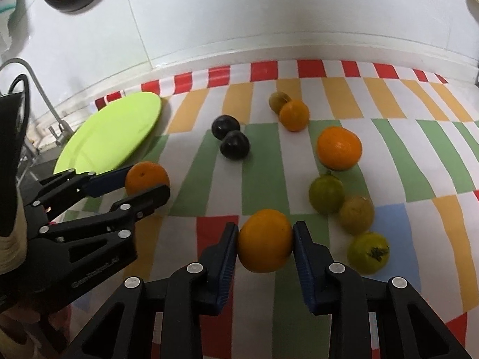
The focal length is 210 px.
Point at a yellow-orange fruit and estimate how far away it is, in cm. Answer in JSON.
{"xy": [265, 239], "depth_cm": 10.0}
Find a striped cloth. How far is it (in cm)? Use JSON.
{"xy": [436, 154], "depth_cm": 18.0}
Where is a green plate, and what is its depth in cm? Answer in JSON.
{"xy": [113, 133], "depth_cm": 26.8}
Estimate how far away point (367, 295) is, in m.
0.062
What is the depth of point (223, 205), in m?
0.173
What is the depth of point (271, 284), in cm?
12.8
